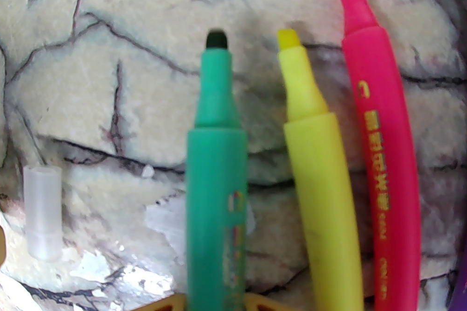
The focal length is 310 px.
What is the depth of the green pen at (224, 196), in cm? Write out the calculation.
True size: about 1.3 cm
Edge pixels: (186, 196), (246, 196)
Size in the image = 246 - 186 = 60 px
Depth = focal length * true size / size in the image = 310 * 1.3 / 60 = 6.7 cm
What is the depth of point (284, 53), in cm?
8.2
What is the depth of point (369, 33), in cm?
7.3
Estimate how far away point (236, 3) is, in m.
0.094
